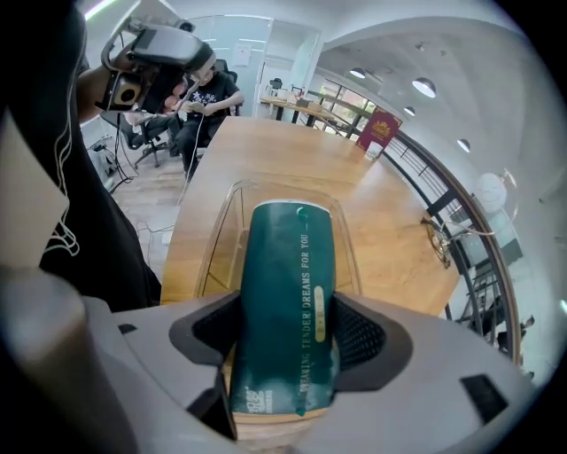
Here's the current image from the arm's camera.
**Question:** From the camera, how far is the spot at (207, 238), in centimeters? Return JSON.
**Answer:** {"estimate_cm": 21.5}

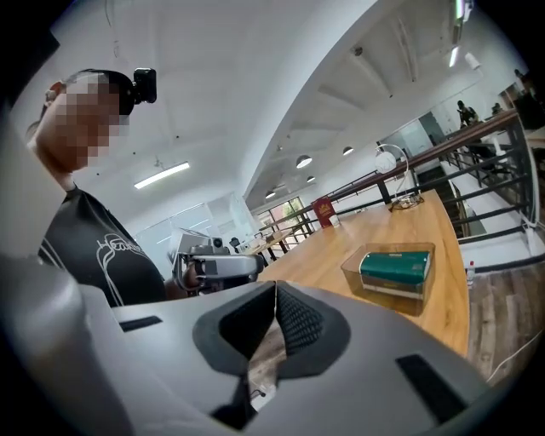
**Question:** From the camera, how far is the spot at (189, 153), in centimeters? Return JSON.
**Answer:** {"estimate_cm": 291.9}

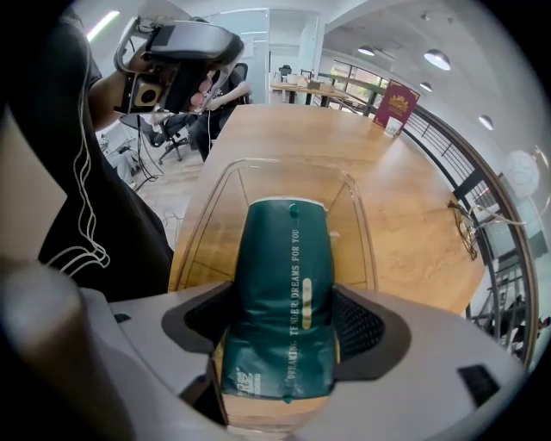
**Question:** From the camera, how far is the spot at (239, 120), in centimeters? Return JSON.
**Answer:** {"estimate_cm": 43.4}

